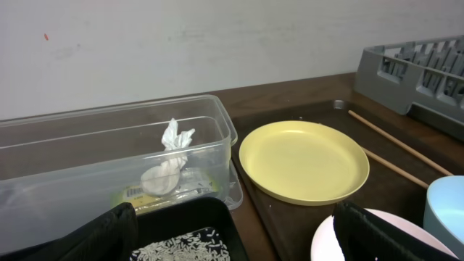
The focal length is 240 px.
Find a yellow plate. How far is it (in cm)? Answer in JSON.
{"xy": [305, 162], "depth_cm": 35.9}
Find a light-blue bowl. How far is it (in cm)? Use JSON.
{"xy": [450, 199], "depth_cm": 26.4}
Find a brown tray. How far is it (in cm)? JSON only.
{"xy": [388, 193], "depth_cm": 30.6}
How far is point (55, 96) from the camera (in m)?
0.526
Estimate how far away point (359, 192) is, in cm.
30.8
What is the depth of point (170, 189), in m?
0.271
